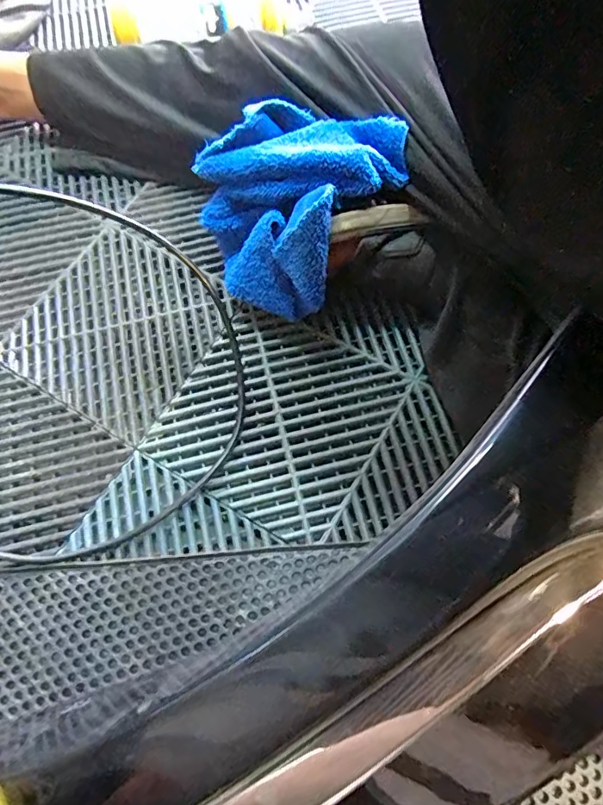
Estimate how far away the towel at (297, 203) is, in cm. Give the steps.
Opposite edges: (291, 103), (291, 322)
True span: about 20.8 cm
Span in pixels = 322 - 103 = 219 px
Focal length: about 490 px
Distance from the camera = focal length * true span / span in pixels = 490 * 20.8 / 219 = 46.5 cm
